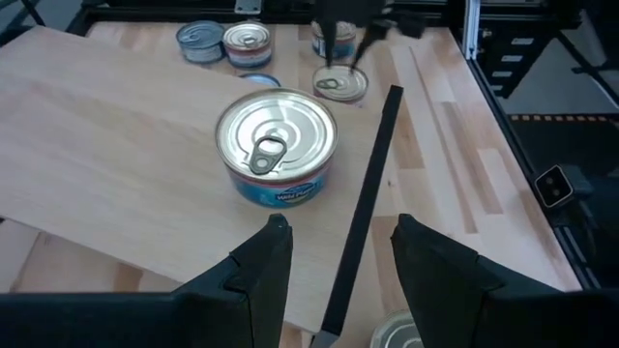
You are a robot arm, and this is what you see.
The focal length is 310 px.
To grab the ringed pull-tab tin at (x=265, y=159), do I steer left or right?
left
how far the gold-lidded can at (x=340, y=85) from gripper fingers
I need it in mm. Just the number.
425
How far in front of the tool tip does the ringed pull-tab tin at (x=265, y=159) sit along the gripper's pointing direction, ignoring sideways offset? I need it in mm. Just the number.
102
